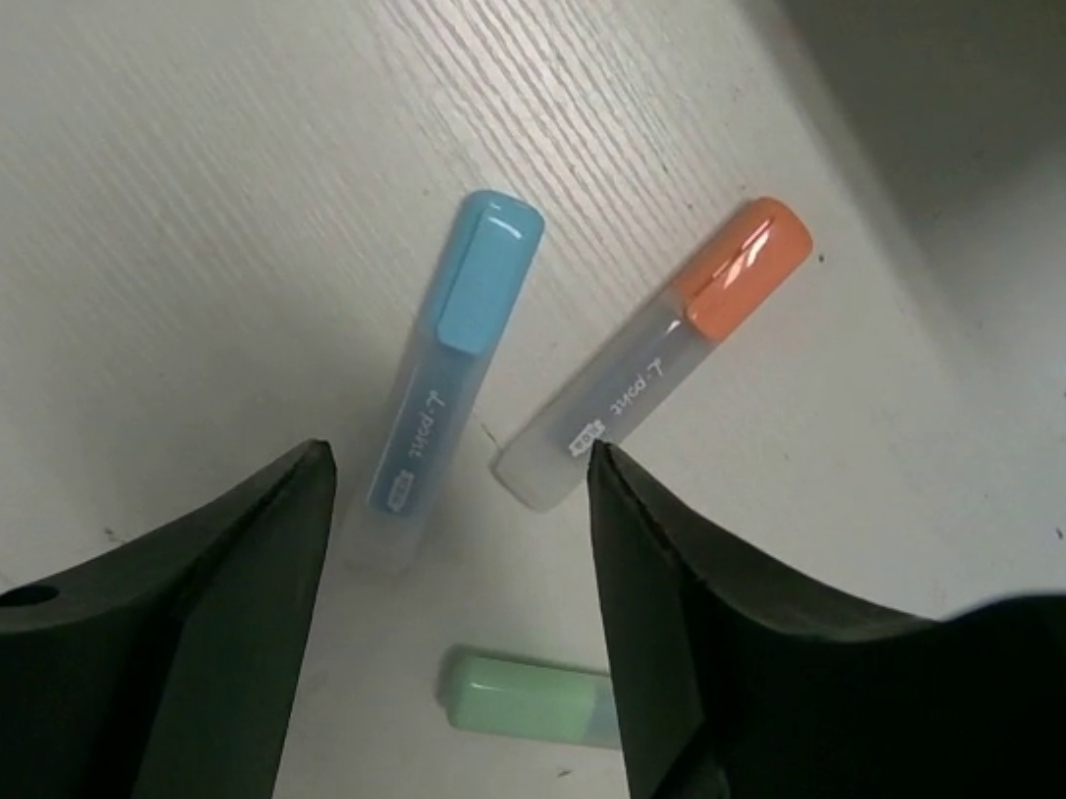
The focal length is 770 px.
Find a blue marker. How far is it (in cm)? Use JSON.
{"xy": [495, 238], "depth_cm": 21.5}
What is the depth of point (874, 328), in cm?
24.8
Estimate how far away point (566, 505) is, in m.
0.249
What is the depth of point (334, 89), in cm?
21.6
